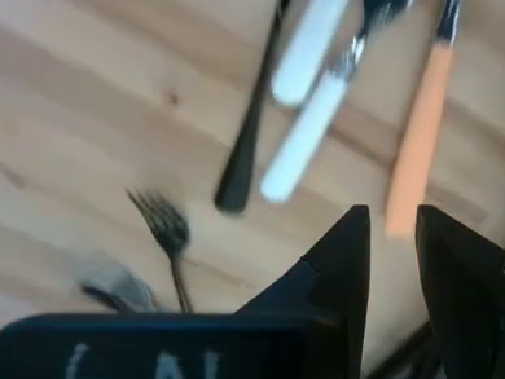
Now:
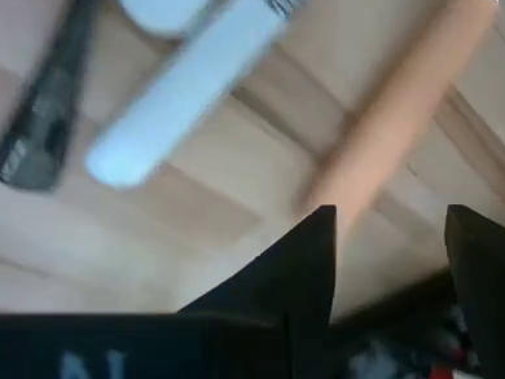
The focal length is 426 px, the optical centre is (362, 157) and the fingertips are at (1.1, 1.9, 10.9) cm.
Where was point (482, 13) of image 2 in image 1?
[444, 55]
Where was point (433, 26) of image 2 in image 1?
[425, 68]
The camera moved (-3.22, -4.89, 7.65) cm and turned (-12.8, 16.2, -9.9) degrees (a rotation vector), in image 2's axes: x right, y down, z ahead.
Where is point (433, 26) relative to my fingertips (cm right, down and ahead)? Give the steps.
In image 1: (425, 68)
Lens distortion: small
With the camera's turn undone = (425, 68) rotated by (12.8, -16.2, 9.9) degrees = (328, -34)
Parallax in x = 328 - 433 = -105 px
Pixels from centre = 328 - 362 = -34 px
Depth = (focal length × move right - pixels from centre × move ahead) / parallax = (426 × (-3.22) - (-34) × 7.65) / (-105) = (-1371.72 - (-260.1)) / (-105) = -1111.62 / (-105) = 10.6 cm
Right of the camera = (x - centre x) × depth / focal length = (433 - 362) × 10.6 / 426 = 1.8 cm
Down from the camera = (y - centre y) × depth / focal length = (26 - 157) × 10.6 / 426 = -3.3 cm
From the fingertips = (right, down, depth) - fingertips = (1.8, -3.3, 10.6) - (1.1, 1.9, 10.9) = (0.7, -5.2, -0.3) cm
Is that point where the fingertips would close? no
